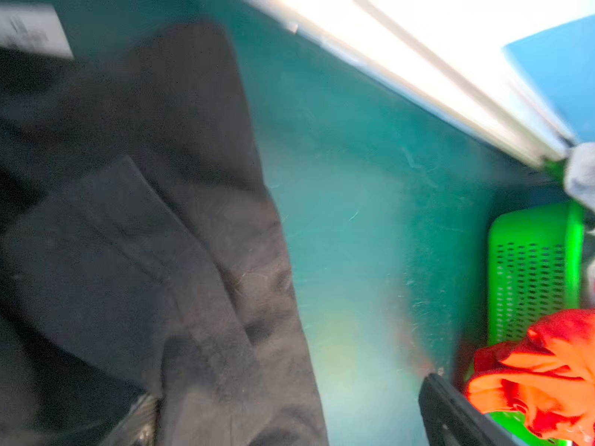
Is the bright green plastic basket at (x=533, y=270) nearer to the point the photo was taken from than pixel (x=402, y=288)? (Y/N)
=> N
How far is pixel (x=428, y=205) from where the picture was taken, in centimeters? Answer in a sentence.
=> The z-distance from the camera to pixel (x=428, y=205) is 28.3 centimeters.
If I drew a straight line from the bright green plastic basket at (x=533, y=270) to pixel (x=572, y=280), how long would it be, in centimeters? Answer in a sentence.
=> From the bright green plastic basket at (x=533, y=270) to pixel (x=572, y=280) it is 3.7 centimeters.
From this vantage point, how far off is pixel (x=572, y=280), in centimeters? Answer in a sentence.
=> Seen from the camera, pixel (x=572, y=280) lies at a depth of 27.7 centimeters.
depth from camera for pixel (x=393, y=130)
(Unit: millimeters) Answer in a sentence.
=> Along the camera's viewing axis, pixel (x=393, y=130) is 245 millimeters out.
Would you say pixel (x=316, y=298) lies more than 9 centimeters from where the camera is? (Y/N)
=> Y
